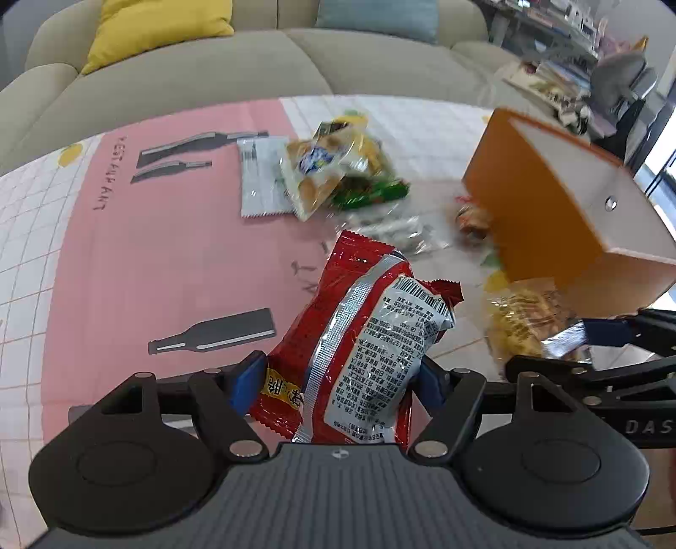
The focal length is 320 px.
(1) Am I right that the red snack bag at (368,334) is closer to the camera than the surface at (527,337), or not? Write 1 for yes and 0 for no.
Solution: 1
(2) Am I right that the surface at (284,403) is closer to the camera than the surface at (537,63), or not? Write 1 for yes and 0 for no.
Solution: 1
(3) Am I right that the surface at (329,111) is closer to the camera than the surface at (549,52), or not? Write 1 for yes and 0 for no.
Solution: 1
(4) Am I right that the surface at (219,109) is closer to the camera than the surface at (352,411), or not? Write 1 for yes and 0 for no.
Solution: 0
